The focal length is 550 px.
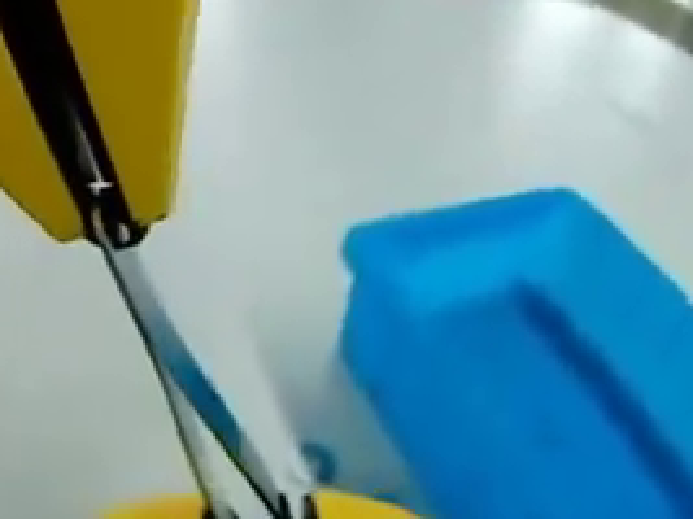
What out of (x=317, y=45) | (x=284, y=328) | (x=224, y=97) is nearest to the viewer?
(x=284, y=328)

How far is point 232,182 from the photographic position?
287mm

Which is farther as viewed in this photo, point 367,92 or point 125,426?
point 367,92

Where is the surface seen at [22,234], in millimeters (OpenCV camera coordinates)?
(-152, -10, 227)

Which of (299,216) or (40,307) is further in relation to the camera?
(299,216)

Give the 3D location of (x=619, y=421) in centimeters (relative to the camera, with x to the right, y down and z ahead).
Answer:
(11.6, 6.8, 20.3)

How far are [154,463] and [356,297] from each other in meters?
0.09

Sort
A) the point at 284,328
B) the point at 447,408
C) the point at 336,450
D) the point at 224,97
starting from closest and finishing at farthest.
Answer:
the point at 447,408, the point at 336,450, the point at 284,328, the point at 224,97

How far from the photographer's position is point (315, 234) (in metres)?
0.27

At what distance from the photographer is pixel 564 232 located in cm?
23.8

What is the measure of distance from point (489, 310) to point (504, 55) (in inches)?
16.64

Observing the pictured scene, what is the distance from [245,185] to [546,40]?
570 millimetres

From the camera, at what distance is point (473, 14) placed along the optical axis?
0.70 m

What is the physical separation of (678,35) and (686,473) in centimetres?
317.6

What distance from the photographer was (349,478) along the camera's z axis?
0.565 ft

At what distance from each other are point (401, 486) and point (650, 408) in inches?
4.53

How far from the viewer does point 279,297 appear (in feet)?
0.75

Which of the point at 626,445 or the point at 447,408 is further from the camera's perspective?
the point at 626,445

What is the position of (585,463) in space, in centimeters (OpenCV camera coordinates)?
(9.3, 7.8, 18.7)

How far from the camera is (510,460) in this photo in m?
0.13

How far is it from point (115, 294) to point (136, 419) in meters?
0.06

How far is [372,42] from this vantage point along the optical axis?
20.37 inches

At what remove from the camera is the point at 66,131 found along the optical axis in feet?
0.17
